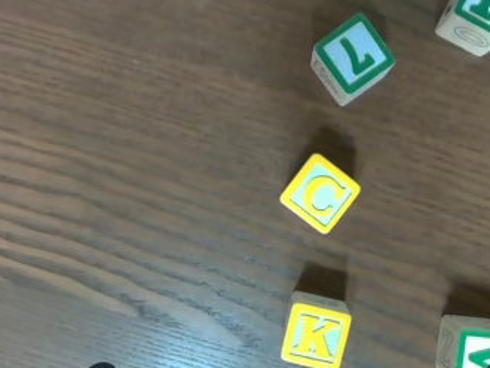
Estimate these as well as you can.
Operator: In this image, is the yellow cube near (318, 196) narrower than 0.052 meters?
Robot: yes
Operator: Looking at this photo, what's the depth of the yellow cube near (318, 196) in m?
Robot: 0.238 meters
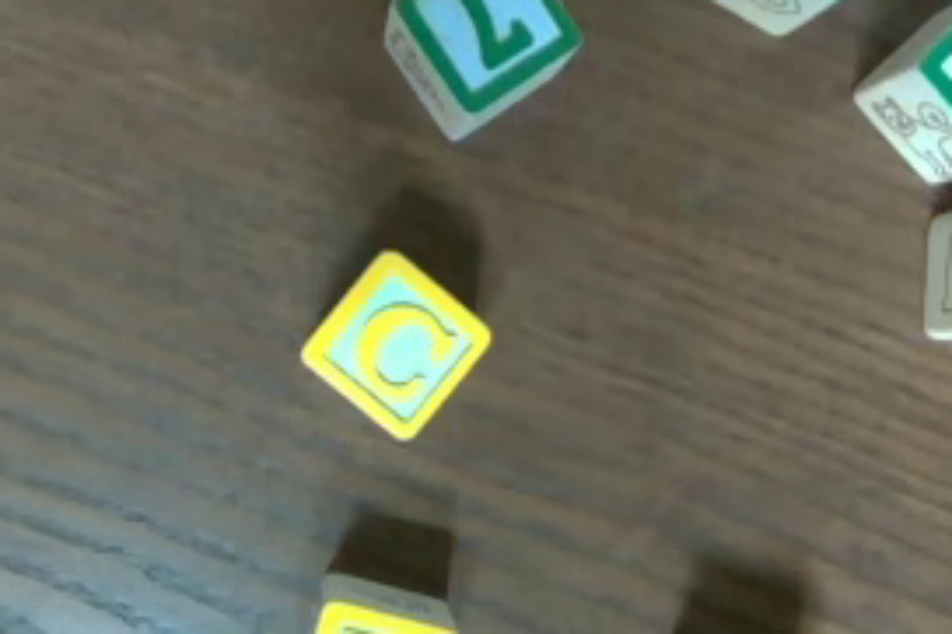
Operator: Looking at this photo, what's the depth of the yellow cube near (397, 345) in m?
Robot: 0.238 meters
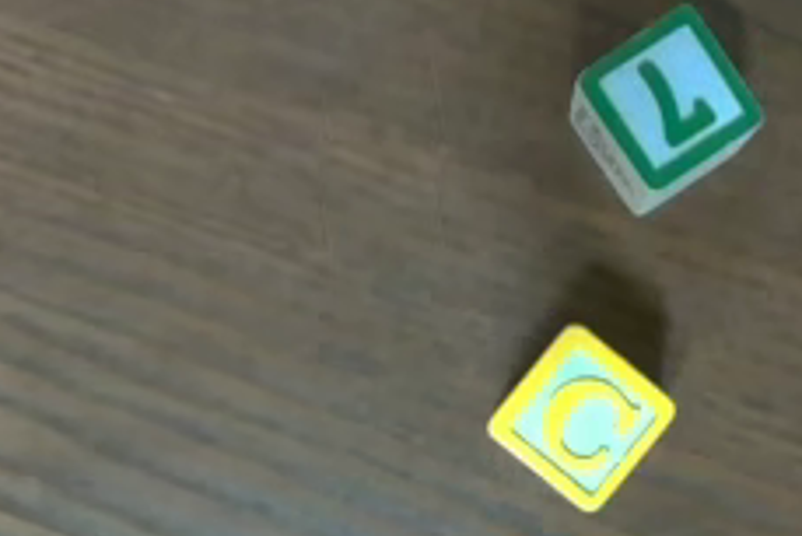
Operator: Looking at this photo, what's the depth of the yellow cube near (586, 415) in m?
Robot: 0.241 meters
